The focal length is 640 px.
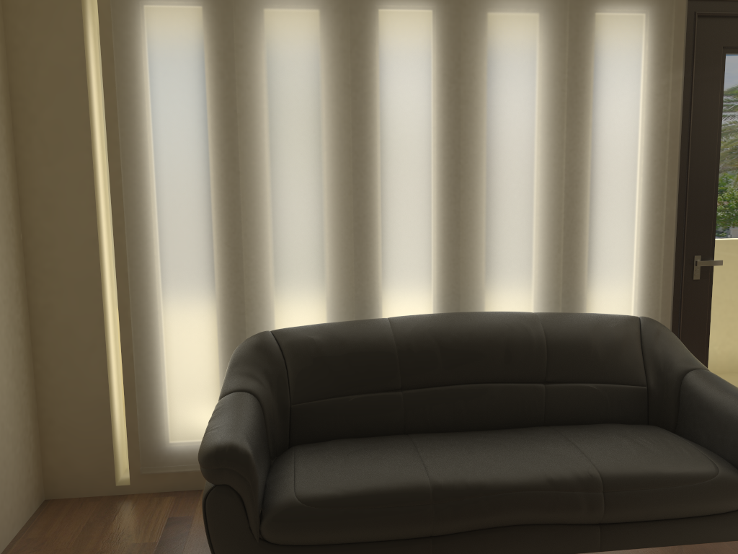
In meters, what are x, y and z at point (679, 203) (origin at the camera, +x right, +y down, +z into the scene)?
(1.65, -0.39, 3.40)

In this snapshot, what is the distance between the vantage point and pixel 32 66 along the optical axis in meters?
2.96

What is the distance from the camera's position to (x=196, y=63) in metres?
3.02

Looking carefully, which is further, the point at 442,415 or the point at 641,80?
the point at 641,80

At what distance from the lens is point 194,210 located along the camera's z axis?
3107 millimetres

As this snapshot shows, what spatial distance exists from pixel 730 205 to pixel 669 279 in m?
0.55

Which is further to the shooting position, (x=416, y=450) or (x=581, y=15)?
(x=581, y=15)

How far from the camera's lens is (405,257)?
326cm

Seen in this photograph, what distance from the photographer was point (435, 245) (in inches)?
129

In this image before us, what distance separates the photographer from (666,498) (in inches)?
95.3

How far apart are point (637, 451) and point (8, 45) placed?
3.28 metres

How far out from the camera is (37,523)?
2.99 metres

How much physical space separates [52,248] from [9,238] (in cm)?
20

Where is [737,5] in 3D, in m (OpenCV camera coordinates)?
(1.90, -1.40, 3.30)

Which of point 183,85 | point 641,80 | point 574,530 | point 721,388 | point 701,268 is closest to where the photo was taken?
point 574,530

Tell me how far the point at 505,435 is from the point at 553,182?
133cm

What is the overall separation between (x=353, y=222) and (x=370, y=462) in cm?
122

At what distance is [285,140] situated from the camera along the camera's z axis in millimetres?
3113

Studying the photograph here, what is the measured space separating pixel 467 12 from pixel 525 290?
142cm

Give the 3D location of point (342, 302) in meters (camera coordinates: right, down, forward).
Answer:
(-0.13, 0.13, 3.25)

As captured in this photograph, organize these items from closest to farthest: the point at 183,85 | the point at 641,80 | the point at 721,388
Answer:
the point at 721,388 < the point at 183,85 < the point at 641,80

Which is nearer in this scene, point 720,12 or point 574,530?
point 574,530

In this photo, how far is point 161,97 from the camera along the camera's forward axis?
302 centimetres
